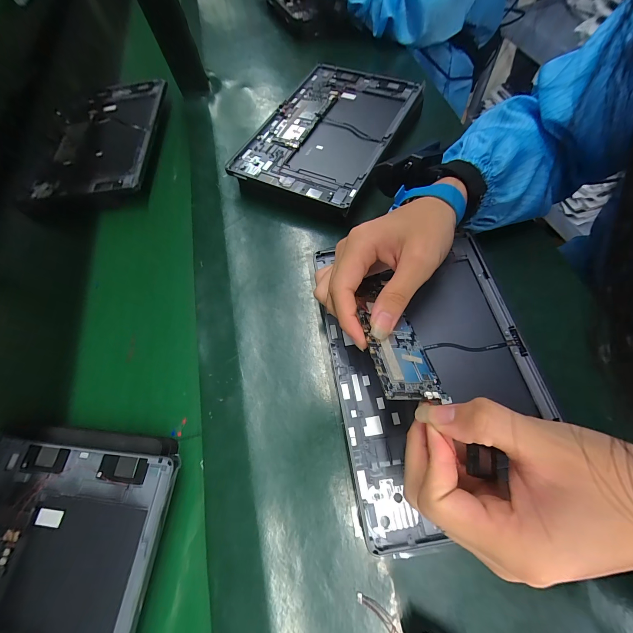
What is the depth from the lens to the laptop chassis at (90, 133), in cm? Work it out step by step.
Edges: (26, 198), (166, 82)
Real size across the line of sight ≈ 26.4 cm
Size in the image = √((166 − 26)² + (198 − 82)²) = 182 px
Focal length ≈ 280 px
Distance = focal length × real size / size in the image = 280 × 26.4 / 182 = 40.6 cm
